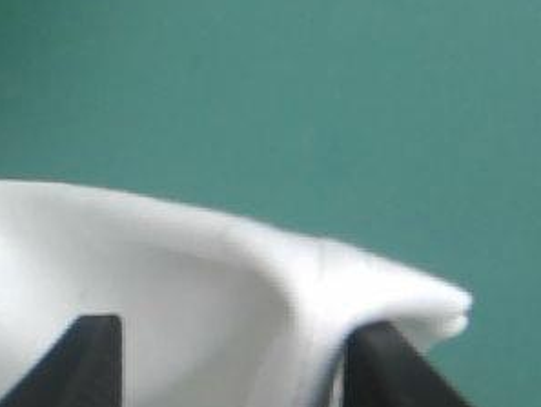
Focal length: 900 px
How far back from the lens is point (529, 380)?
255 millimeters
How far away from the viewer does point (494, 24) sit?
294 millimeters
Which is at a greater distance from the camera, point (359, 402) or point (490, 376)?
Point (490, 376)
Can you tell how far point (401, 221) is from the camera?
266 millimeters
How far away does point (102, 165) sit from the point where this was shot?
260 millimeters
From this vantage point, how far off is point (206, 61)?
276 millimeters
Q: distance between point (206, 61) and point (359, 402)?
180 millimeters
